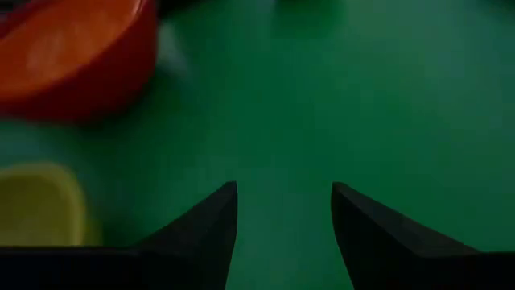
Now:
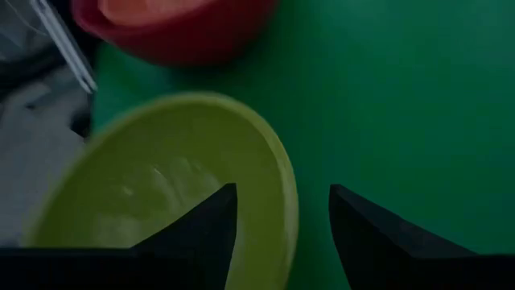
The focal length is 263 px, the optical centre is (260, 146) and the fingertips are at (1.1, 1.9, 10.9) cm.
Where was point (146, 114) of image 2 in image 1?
[6, 180]
